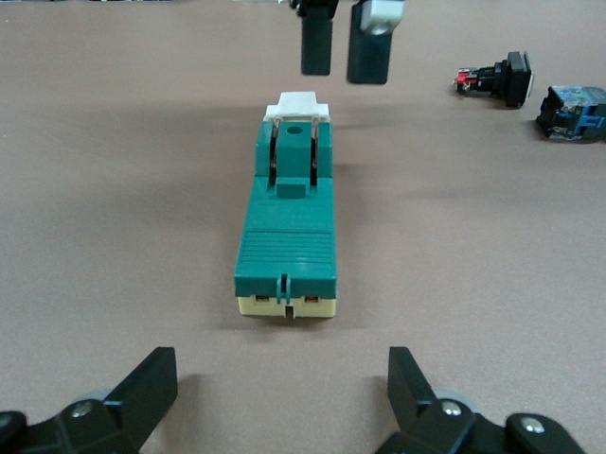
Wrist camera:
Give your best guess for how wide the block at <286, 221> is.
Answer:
approx. 0.042 m
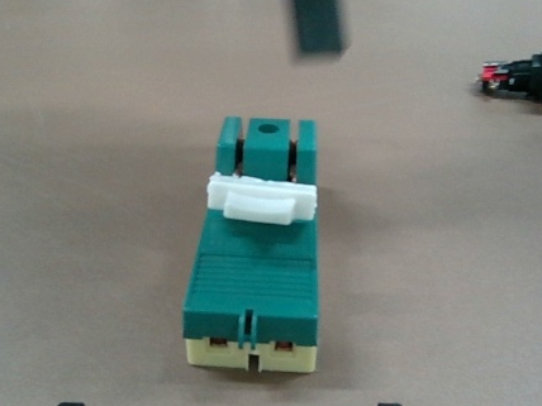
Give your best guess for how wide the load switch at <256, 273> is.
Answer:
approx. 0.043 m
